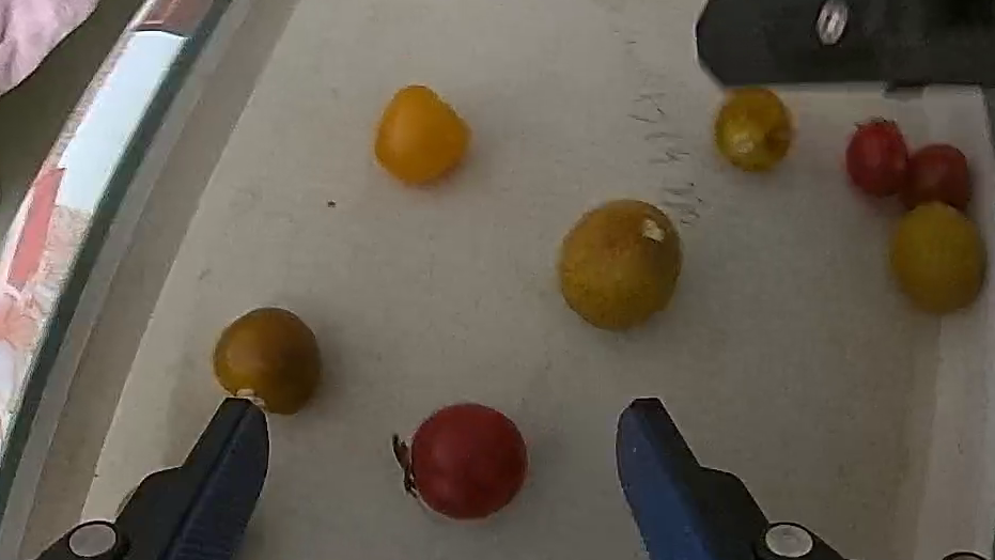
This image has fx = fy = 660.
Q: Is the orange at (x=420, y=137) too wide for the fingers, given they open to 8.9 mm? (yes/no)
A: Yes
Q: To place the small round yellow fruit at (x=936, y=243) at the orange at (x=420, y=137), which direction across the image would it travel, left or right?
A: left
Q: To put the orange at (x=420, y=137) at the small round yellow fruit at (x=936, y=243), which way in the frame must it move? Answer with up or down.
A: down
